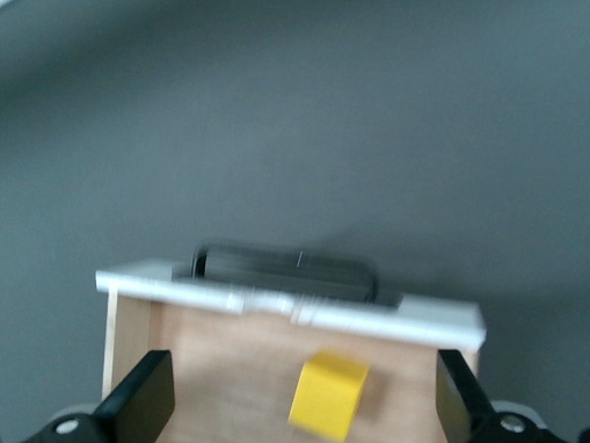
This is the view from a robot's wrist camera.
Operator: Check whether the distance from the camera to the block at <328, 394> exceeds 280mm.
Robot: Yes
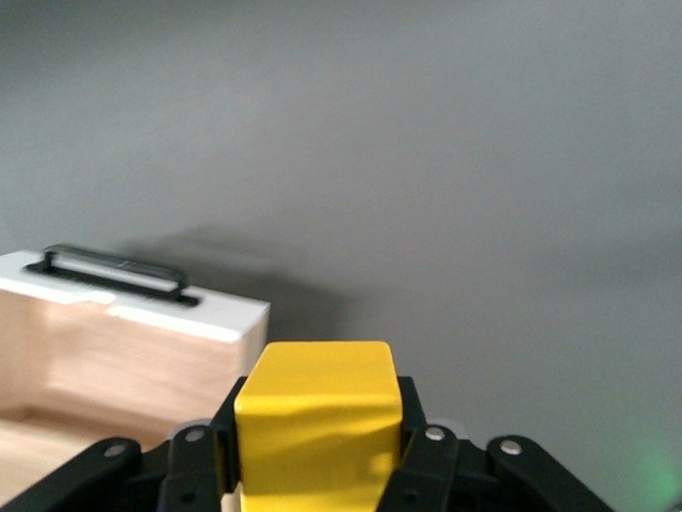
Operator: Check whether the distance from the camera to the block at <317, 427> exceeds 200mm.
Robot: No
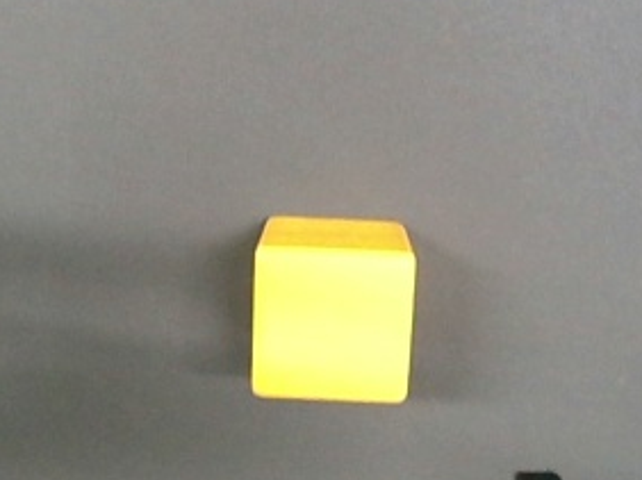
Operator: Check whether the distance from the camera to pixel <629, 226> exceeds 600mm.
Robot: No
